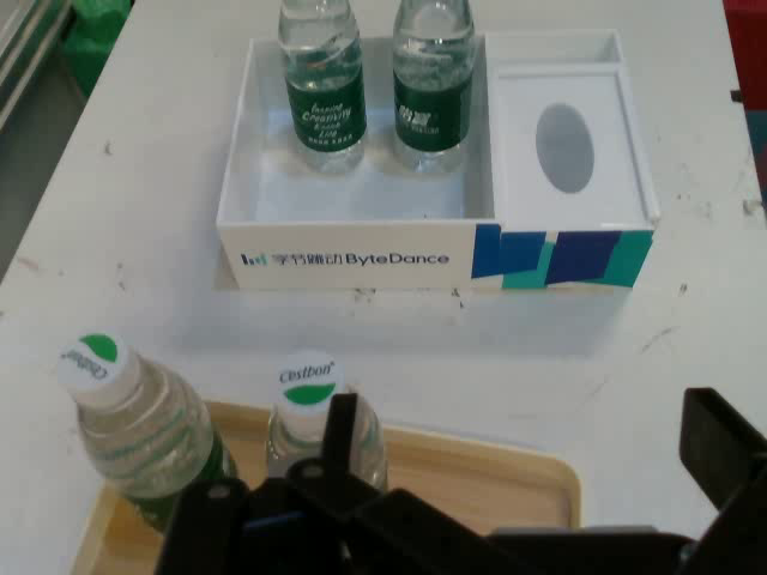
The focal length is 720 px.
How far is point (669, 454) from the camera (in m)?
0.479
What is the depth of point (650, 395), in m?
0.502
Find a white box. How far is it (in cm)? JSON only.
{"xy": [494, 224], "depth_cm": 48.8}
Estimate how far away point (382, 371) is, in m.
0.522
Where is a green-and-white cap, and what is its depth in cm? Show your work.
Location: (100, 370)
Edges: (73, 344), (126, 397)
Apparent size = sqrt((126 - 73)^2 + (397 - 344)^2) = 75 px
True size: about 3.3 cm
Distance = focal length * true size / apparent size = 720 * 3.3 / 75 = 31.7 cm
